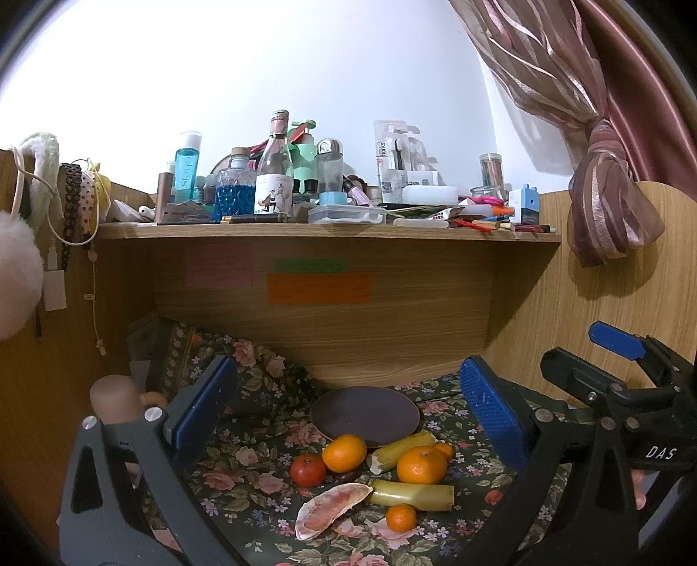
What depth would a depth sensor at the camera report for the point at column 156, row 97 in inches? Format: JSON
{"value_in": 15.9}

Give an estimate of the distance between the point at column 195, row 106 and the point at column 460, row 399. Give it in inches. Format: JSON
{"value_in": 34.2}

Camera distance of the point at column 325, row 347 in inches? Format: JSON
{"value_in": 21.5}

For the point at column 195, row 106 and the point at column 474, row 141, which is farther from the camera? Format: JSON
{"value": "point at column 474, row 141"}

